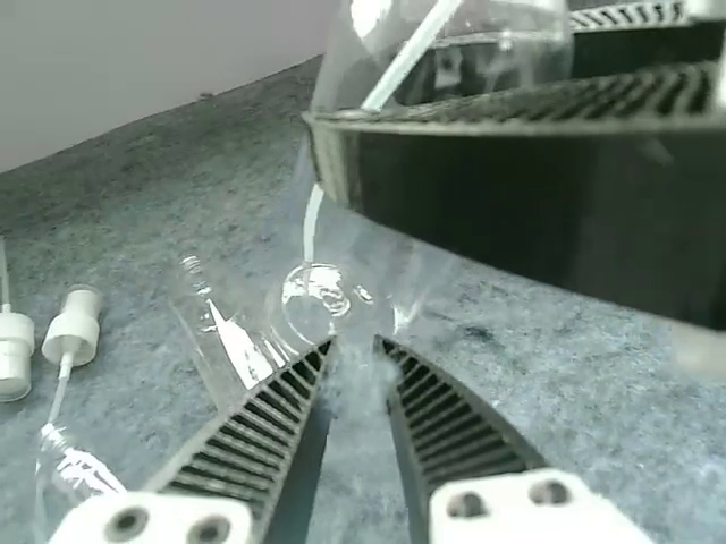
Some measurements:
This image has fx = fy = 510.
Q1. Looking at this photo, what's the depth of pixel [342, 474]?
A1. About 0.205 m.

Q2. i need the depth for pixel [148, 396]
A2. About 0.239 m.

Q3. From where this photo was taken, how far away is pixel [399, 418]?
A3. About 0.105 m.

Q4. Looking at this photo, is pixel [440, 431] farther from the camera than pixel [141, 377]? (yes/no)
A4. No.

Q5. Can you tell how far pixel [458, 400] is from the camera?
A5. About 0.105 m.

Q6. Give the depth of pixel [269, 400] relative to the camera.
A6. About 0.109 m.

Q7. Please give distance of pixel [342, 474] from pixel [148, 396].
A7. About 0.101 m.

